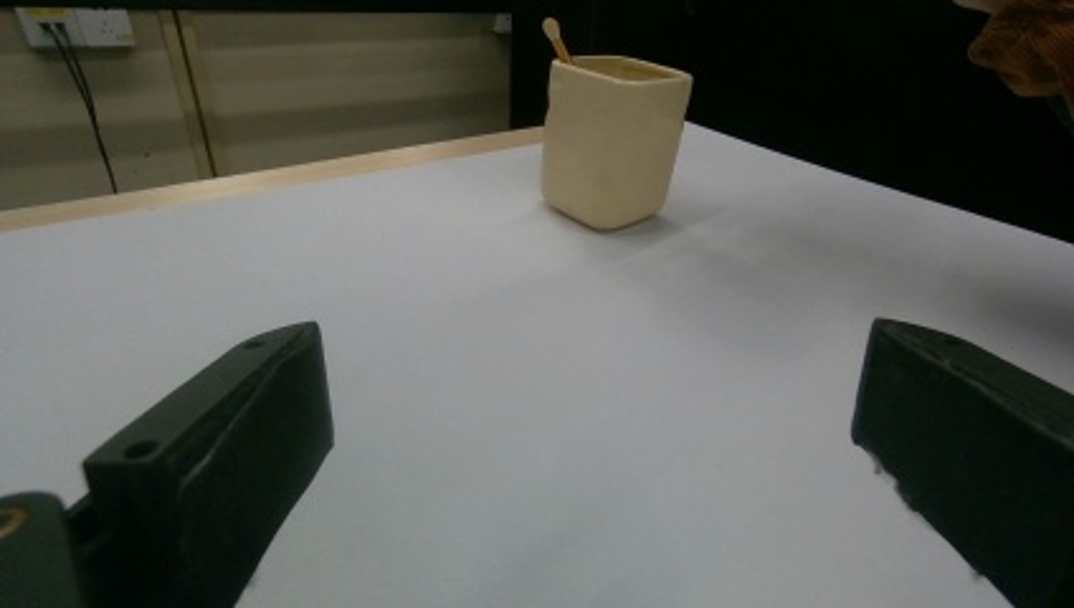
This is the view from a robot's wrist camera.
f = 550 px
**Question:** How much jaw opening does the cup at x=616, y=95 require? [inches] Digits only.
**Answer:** 3.8

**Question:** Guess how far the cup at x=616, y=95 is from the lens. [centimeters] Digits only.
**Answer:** 35.7

